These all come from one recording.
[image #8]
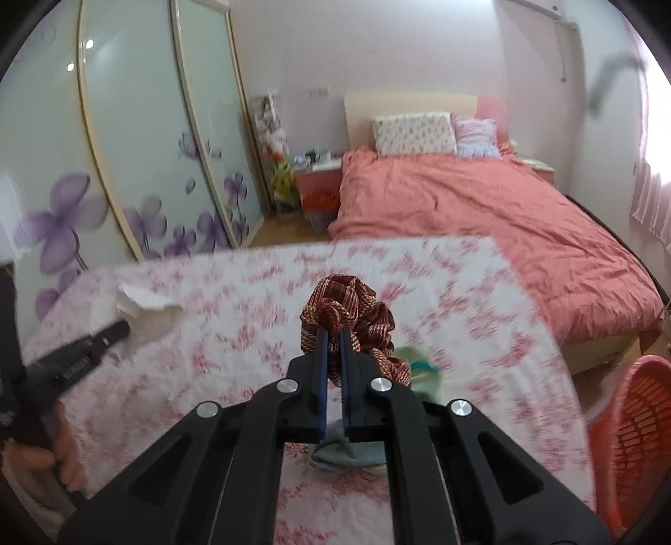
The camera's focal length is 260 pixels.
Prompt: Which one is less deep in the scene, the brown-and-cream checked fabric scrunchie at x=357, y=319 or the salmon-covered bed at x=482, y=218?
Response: The nearer one is the brown-and-cream checked fabric scrunchie.

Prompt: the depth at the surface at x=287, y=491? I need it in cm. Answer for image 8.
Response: Close to 15.0 centimetres.

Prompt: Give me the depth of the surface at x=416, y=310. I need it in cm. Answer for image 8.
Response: Roughly 29.3 centimetres from the viewpoint.

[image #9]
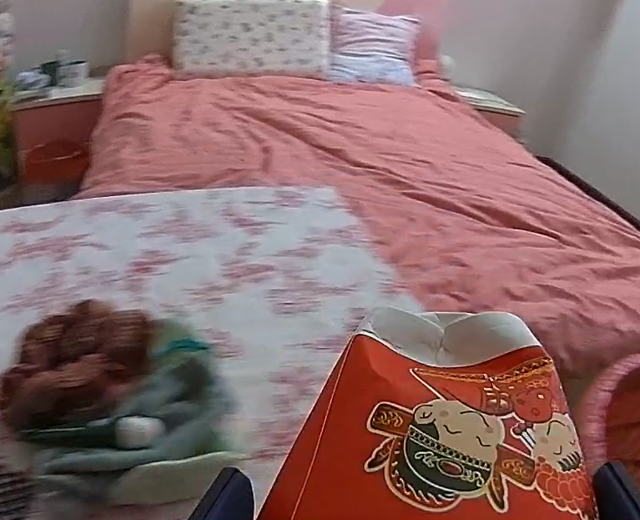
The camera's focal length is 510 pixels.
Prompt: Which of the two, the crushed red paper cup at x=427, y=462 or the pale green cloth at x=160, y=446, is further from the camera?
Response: The pale green cloth lies farther out.

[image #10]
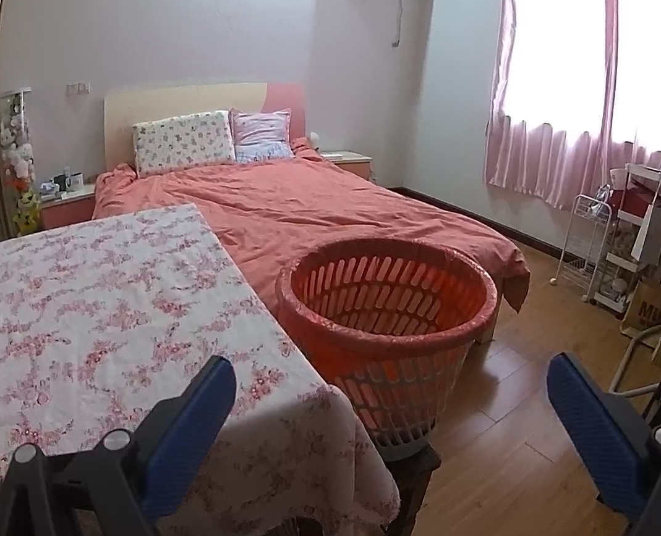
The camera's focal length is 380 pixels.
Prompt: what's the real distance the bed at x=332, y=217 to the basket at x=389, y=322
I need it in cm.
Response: Close to 87.1 centimetres.

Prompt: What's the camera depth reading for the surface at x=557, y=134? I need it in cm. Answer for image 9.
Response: The camera is 310.2 centimetres from the surface at x=557, y=134.

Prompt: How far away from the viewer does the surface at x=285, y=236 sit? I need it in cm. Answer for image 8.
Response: Roughly 209.4 centimetres from the viewpoint.

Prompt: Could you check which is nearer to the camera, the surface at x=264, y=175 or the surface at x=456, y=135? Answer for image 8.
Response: the surface at x=456, y=135

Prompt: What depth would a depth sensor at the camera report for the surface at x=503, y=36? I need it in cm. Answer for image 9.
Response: The surface at x=503, y=36 sits about 263.3 centimetres away.

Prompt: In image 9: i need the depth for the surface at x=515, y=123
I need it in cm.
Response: It's about 252.0 centimetres away.

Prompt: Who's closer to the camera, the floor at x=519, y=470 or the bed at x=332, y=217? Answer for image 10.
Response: The floor sits closer.

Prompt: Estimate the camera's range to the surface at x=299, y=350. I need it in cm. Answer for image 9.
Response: Approximately 32.0 centimetres.

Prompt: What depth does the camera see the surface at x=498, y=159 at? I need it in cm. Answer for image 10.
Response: It's roughly 255.6 centimetres from the lens.

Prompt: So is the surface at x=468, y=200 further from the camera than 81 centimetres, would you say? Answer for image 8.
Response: Yes.

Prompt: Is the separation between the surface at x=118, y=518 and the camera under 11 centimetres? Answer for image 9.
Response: No.

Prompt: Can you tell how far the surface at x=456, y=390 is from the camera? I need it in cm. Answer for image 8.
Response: Around 20.3 centimetres.

